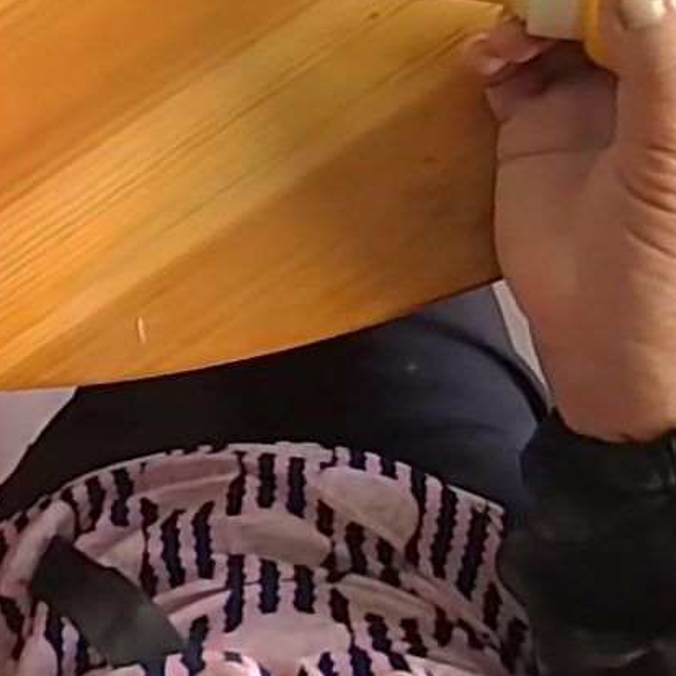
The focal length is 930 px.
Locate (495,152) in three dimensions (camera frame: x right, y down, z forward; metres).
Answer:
(0.055, -0.066, 0.325)

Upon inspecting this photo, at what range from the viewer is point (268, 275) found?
1.085 feet

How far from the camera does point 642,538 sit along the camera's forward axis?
31.3 centimetres

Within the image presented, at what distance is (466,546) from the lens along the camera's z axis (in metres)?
0.427

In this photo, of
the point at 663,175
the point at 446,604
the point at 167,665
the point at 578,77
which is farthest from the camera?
the point at 446,604

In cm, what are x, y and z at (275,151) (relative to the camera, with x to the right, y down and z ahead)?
(-2.3, -6.8, 32.7)

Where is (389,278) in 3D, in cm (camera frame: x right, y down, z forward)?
(1.8, -2.3, 33.2)

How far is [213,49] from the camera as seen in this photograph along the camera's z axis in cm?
32.1

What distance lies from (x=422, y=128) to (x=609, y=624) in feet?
0.570

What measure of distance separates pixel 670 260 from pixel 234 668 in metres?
0.191

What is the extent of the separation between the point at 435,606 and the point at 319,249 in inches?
6.53

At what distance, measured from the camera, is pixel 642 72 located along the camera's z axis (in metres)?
0.245

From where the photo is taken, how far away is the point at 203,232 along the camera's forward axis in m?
0.327

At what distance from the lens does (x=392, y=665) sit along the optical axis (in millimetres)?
350

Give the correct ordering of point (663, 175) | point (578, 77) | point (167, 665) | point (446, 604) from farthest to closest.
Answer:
1. point (446, 604)
2. point (167, 665)
3. point (578, 77)
4. point (663, 175)

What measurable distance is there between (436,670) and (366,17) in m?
0.238

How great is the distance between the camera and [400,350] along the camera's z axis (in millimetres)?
465

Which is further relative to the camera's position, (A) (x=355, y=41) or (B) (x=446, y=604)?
(B) (x=446, y=604)

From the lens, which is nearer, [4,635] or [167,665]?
[167,665]

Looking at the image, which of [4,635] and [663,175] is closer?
[663,175]

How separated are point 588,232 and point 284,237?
106 mm

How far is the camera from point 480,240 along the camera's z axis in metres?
0.328

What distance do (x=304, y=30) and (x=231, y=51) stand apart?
28 millimetres
